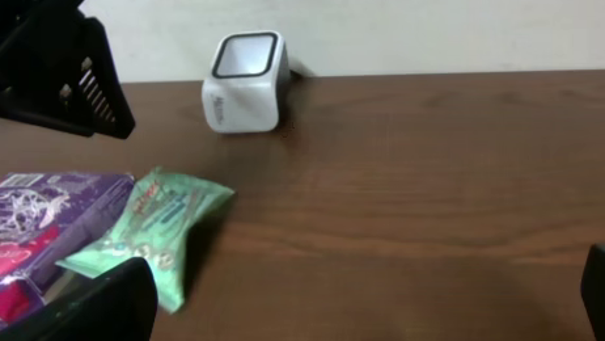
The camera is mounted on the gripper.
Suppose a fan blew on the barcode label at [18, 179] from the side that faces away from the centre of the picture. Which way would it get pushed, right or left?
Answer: Right.
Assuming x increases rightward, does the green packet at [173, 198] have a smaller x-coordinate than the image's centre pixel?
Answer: Yes.
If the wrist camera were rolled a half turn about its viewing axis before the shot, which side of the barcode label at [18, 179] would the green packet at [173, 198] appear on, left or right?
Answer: Left.
